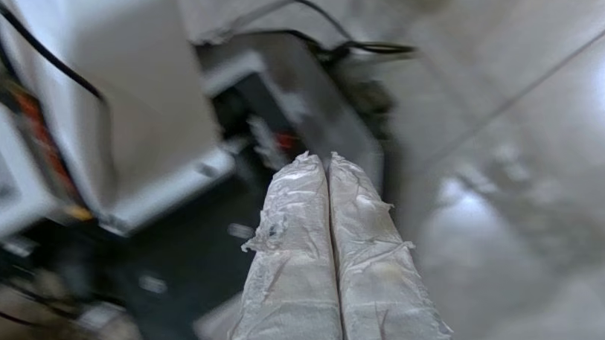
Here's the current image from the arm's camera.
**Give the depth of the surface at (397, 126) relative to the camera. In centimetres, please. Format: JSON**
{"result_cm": 95.2}

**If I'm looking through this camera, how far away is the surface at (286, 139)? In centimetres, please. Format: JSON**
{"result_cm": 78.6}

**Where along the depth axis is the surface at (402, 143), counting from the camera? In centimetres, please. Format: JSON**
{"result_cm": 94.9}

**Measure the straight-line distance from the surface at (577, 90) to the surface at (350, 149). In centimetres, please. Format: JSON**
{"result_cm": 39.2}

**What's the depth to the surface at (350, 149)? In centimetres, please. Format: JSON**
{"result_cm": 72.9}

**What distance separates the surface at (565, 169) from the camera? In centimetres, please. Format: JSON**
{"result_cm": 81.3}

